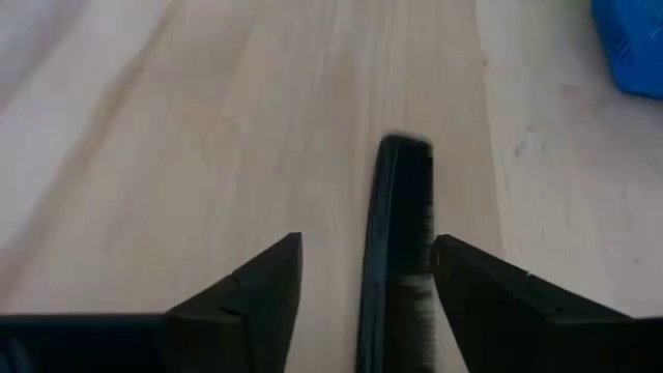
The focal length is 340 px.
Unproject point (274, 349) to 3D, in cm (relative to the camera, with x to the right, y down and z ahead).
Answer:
(-1.3, 3.6, 7.5)

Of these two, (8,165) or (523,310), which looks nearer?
(523,310)

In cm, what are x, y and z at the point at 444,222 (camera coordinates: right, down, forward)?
(5.1, 1.5, 15.3)

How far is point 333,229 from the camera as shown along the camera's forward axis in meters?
0.145

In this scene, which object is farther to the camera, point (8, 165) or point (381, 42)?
point (381, 42)

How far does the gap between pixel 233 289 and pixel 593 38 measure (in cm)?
28.1

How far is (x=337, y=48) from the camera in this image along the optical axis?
0.645 feet

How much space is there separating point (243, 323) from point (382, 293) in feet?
0.277

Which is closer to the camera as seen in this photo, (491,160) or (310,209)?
(310,209)

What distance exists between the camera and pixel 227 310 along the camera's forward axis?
0.195ft

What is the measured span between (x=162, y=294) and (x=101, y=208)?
46 millimetres

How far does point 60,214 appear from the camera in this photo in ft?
0.443

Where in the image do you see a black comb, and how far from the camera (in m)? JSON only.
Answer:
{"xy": [399, 228], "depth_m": 0.145}

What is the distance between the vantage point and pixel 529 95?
19.4cm

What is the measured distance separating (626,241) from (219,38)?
235 mm

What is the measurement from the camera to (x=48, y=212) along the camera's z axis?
5.32 inches

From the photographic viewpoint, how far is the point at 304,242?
0.140m

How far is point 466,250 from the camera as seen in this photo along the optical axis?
0.090m
